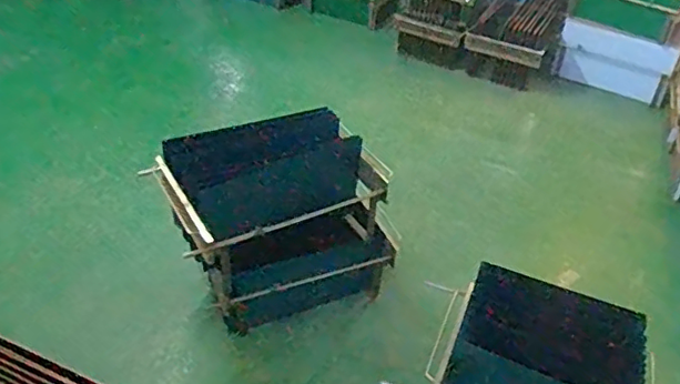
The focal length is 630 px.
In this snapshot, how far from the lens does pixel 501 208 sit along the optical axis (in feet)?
8.48

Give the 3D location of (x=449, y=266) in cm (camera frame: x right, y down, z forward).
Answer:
(43.9, 29.9, 250.1)

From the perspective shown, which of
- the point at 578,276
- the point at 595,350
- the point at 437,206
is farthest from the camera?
the point at 437,206

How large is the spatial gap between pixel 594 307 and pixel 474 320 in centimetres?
32.1

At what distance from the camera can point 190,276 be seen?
2.11 meters

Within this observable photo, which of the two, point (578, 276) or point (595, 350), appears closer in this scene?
point (595, 350)

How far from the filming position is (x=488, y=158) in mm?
2786

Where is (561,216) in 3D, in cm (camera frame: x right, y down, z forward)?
(93.1, 10.5, 259.4)

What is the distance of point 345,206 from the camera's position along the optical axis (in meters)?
1.90

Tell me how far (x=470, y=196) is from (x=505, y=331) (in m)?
0.98

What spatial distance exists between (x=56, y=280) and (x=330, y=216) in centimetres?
97.3

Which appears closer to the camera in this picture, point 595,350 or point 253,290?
point 595,350

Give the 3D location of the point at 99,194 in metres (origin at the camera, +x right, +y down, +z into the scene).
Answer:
(-0.907, 0.009, 2.434)

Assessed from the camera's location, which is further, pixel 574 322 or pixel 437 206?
pixel 437 206

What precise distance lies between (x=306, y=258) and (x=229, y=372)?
1.293 feet

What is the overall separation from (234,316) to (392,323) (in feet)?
1.61

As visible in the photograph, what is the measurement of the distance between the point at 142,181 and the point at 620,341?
173.6cm

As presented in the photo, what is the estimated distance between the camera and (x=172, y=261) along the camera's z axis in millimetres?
2160

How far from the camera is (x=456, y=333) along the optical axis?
5.636 feet

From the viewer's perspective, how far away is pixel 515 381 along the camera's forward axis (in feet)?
5.50

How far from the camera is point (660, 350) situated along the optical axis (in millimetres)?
2067

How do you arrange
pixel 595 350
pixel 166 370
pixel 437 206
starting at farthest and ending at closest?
pixel 437 206, pixel 166 370, pixel 595 350

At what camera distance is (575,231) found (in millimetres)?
2529
